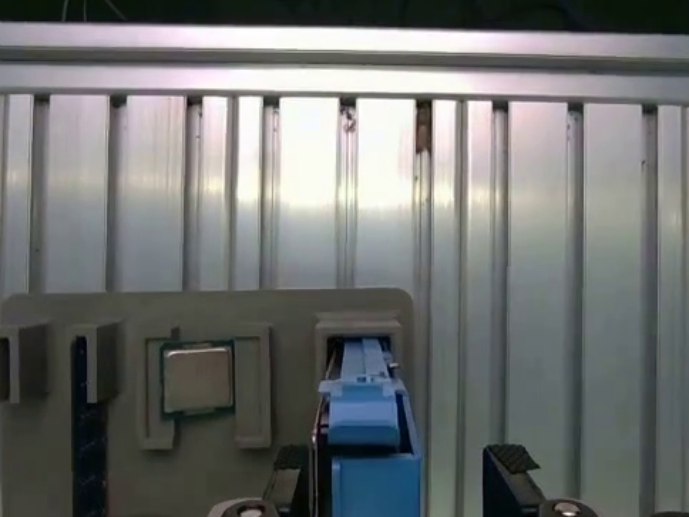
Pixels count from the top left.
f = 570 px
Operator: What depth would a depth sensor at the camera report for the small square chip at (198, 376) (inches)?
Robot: 10.8 inches.
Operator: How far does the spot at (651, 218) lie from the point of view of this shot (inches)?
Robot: 11.6 inches.
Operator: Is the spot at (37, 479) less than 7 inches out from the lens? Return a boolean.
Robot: False
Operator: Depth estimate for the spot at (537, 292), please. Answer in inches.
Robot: 11.6 inches.
